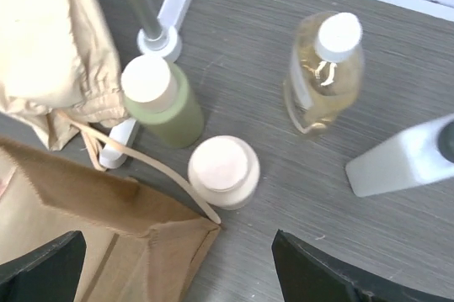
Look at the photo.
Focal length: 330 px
Where does the olive-green bottle near (159, 95) sit laterally compared with the fingertips? Measure in mm.

Left by 19 millimetres

Where does the cream-beige bottle near (323, 84) sit laterally compared with the fingertips?
(a) left by 123 millimetres
(b) right by 123 millimetres

(b) right by 123 millimetres

Where does the white bottle near (418, 156) sit laterally compared with the fingertips?
(a) left by 182 millimetres
(b) right by 182 millimetres

(b) right by 182 millimetres

Where does the garment near (30, 55) sit laterally compared with the fingertips?
(a) right by 172 millimetres
(b) left by 172 millimetres

(b) left by 172 millimetres

Compute the distance along the gripper's forward axis from the finger tips to the white bottle near (418, 156).
(a) 67 millimetres
(b) 103 millimetres

(b) 103 millimetres

